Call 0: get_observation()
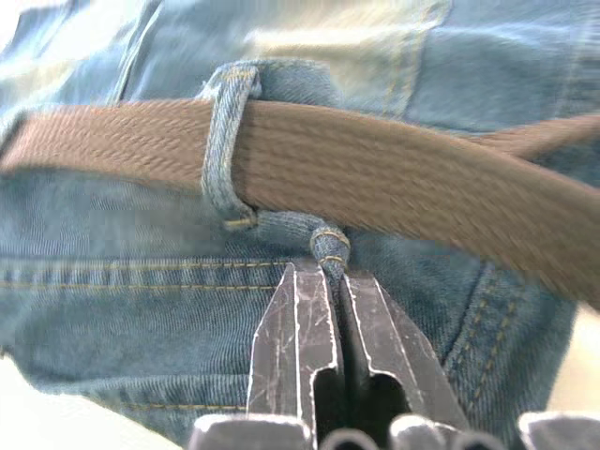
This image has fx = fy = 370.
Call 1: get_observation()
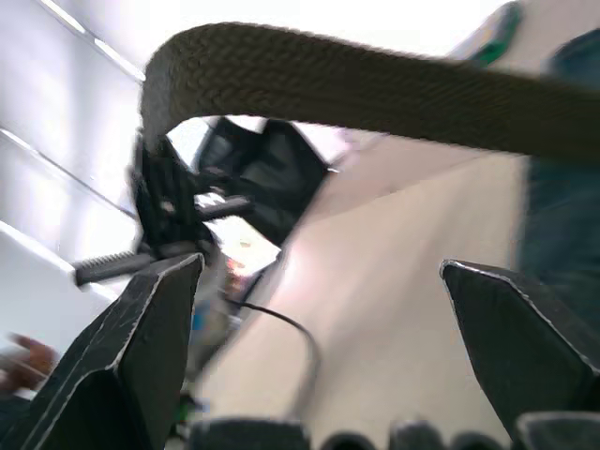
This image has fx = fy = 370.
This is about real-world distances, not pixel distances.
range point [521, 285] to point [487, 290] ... 10 mm
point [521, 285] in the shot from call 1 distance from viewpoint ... 73 mm
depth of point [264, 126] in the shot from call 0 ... 100 mm
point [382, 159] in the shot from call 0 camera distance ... 92 mm
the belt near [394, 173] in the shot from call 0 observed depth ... 91 mm
